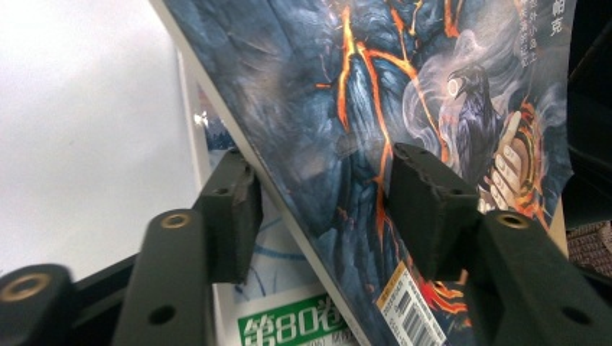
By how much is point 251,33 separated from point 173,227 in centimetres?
4.7

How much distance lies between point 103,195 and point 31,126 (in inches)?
1.61

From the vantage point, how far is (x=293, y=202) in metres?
0.08

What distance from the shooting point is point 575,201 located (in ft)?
1.02

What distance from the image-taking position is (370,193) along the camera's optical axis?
91mm

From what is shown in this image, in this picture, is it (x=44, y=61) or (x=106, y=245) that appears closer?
(x=106, y=245)

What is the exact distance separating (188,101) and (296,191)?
86mm

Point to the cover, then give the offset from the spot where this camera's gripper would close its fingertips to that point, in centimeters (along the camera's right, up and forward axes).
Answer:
(347, 108), offset (0.2, 2.0, -2.3)

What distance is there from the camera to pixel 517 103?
0.473 ft

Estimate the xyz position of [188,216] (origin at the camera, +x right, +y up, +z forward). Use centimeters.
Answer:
(-2.4, -0.9, 6.5)

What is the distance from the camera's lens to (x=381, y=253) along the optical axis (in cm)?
9.4

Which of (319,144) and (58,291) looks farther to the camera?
(319,144)

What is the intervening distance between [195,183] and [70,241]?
0.05 meters

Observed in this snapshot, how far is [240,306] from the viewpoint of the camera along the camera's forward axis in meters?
0.11

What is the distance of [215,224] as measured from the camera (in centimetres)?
6.7

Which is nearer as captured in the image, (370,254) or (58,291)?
(58,291)

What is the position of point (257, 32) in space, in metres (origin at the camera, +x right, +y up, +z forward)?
(-0.012, 0.034, 0.075)

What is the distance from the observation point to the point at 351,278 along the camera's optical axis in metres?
0.09
